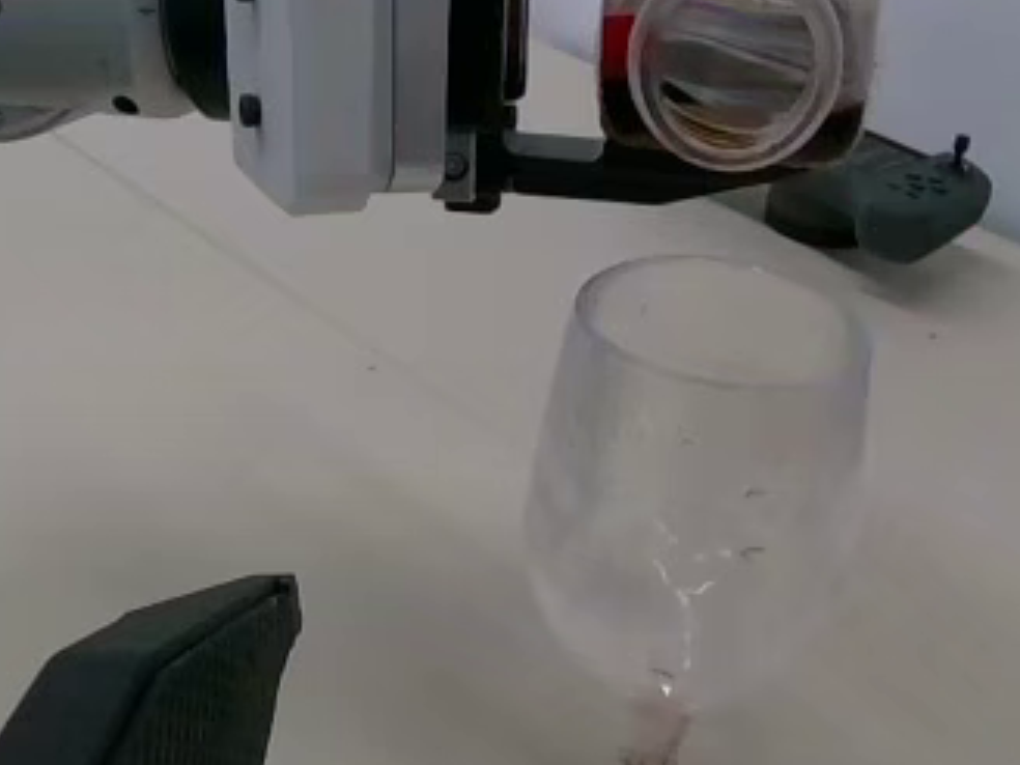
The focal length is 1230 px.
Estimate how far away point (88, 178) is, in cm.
68.1
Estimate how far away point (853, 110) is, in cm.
25.5
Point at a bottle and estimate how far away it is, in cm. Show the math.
Position in the image: (738, 38)
Edge pixels: (598, 51), (872, 61)
Size in pixels = sqrt((872 - 598)^2 + (61 - 51)^2) = 274 px
Real size: about 5.6 cm
Distance = focal length * real size / size in pixels = 1230 * 5.6 / 274 = 25.1 cm
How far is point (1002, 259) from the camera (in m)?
0.710
